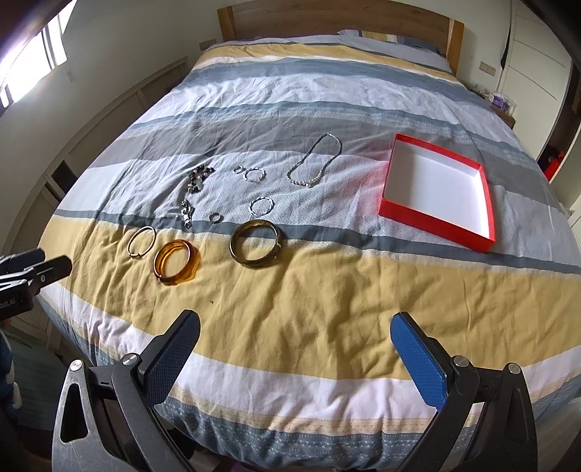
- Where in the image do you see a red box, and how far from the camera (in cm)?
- x=439, y=221, 27.1 centimetres
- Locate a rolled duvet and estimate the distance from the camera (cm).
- Not found.
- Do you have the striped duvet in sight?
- Yes.
